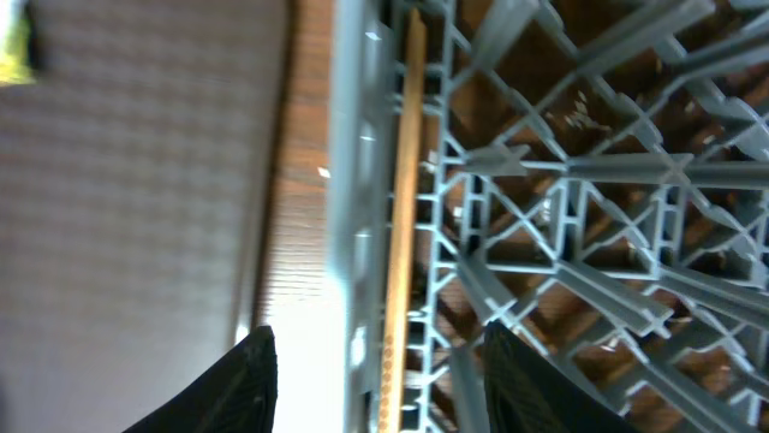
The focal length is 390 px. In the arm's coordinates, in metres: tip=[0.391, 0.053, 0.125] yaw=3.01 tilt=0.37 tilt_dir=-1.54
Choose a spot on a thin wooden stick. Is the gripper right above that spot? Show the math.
Thin wooden stick: at (410, 132)
Going straight down, the gripper lands at: (394, 270)
Gap right in the picture ≈ 0.008 m
Gap up in the picture ≈ 0.071 m
Picture right, in the arm's axes = (cos(yaw), sin(yaw)) = (cos(3.01), sin(3.01)) = (-0.991, 0.131)
Picture up, in the arm's axes = (-sin(yaw), cos(yaw)) = (-0.131, -0.991)
Move = gap right × picture right + gap up × picture up = 0.008 × (-0.991, 0.131) + 0.071 × (-0.131, -0.991) = (-0.017, -0.069) m
New position = tip + move = (0.391, 0.053) + (-0.017, -0.069) = (0.374, -0.016) m
Distance to move = √((-0.017)² + (-0.069)²) = 0.071 m
Lined up (within 0.02 m)? 0.071 ≥ 0.02, so no
